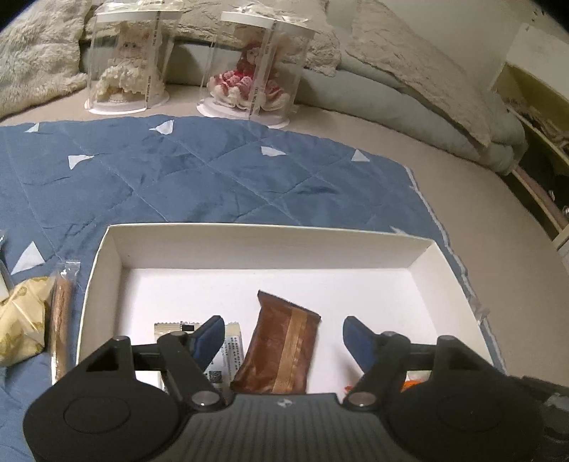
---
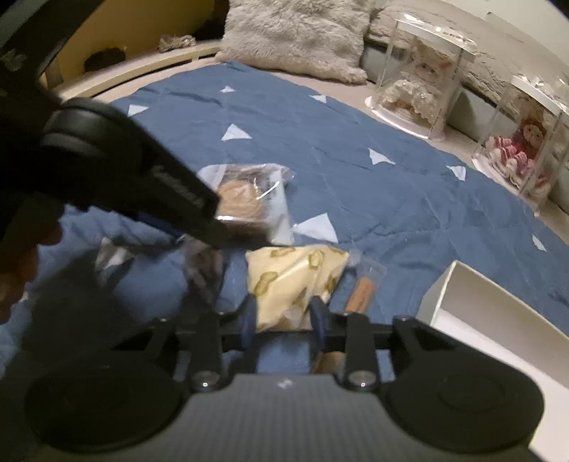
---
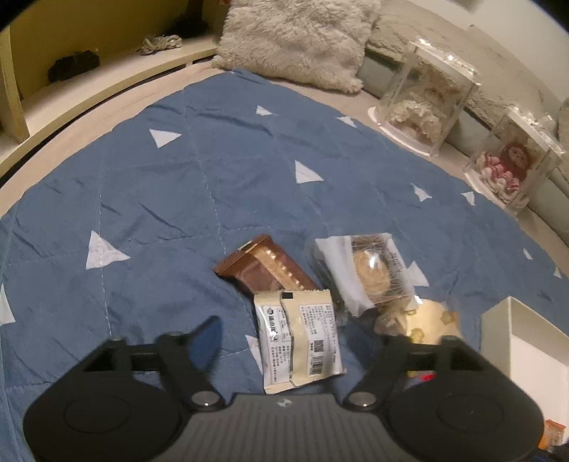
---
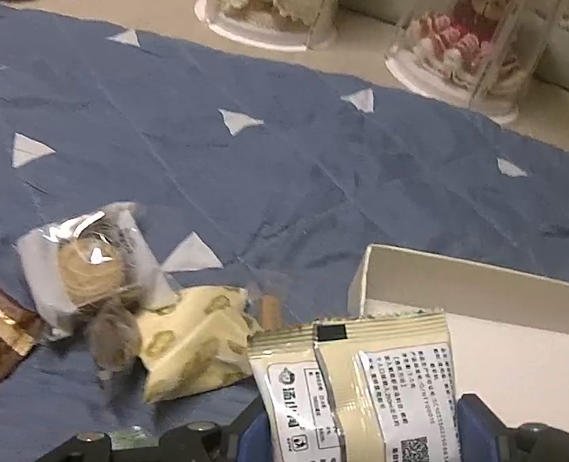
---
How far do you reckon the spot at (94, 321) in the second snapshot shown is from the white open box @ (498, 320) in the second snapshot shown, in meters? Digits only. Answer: 0.317
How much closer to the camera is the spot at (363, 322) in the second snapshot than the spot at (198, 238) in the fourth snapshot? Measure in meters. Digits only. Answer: 0.273
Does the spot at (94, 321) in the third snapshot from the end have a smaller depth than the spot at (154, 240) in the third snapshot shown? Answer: yes
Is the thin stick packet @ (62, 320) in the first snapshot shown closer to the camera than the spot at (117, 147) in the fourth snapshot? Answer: yes
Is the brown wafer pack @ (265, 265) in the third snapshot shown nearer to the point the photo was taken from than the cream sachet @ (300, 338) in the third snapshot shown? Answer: no
